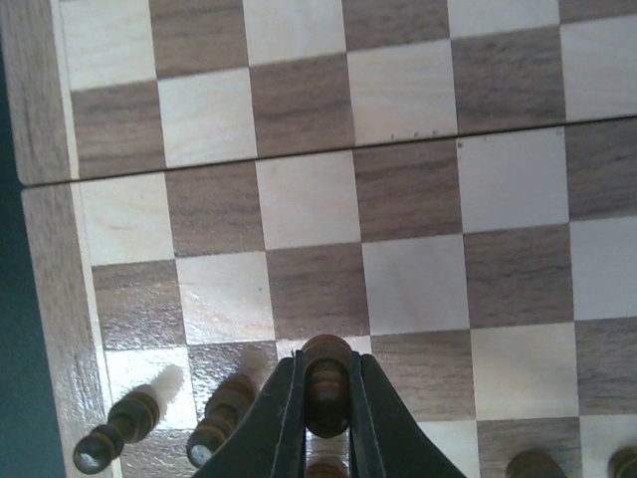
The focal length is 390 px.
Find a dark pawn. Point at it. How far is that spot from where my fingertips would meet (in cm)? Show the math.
Where the fingertips would meet: pixel (325, 375), depth ~ 9.6 cm
Dark pawn: pixel (231, 400), depth ~ 12.2 cm
Forward = object depth - fingertip depth = 12.2 - 9.6 = 2.6 cm
Right of the fingertips ~ -2.9 cm
Down from the fingertips ~ 1.7 cm
Total distance = sqrt(forward**2 + right**2 + down**2) = sqrt(2.6**2 + (-2.9)**2 + 1.7**2) = 4.2 cm
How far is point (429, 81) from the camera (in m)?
0.115
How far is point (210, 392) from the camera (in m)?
0.131
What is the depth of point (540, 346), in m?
0.118
